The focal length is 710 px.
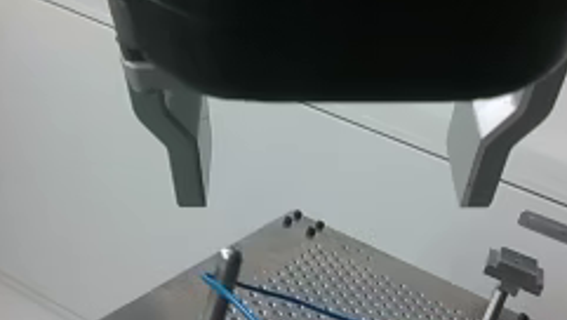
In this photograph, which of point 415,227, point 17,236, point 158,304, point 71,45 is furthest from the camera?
point 17,236

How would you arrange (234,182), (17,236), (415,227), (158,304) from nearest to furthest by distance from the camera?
1. (158,304)
2. (415,227)
3. (234,182)
4. (17,236)

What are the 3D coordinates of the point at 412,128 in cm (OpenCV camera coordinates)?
(23.4, -5.7, 129.2)

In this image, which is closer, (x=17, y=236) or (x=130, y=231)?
(x=130, y=231)

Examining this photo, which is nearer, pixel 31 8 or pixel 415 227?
pixel 415 227

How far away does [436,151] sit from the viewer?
122.9 cm

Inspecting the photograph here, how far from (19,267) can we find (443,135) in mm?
1021

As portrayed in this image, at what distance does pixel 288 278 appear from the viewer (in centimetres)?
68.5

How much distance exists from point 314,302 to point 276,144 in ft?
2.336

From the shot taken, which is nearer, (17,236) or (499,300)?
(499,300)

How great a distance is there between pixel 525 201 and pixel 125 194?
80.6cm

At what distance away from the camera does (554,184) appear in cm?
119.4

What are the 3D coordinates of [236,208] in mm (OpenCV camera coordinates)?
(-93, 95, 1406)

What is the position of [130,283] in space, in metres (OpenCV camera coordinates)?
(-0.330, 0.267, 1.545)

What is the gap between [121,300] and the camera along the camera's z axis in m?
1.562

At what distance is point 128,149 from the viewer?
4.892 ft

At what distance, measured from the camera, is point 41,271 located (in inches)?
64.68

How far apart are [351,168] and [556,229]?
357 mm

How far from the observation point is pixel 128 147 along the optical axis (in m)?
1.490

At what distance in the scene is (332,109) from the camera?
1.296 meters

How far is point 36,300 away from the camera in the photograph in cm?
166.1

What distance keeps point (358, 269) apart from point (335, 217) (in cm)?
56.7

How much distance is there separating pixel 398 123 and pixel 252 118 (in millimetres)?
275
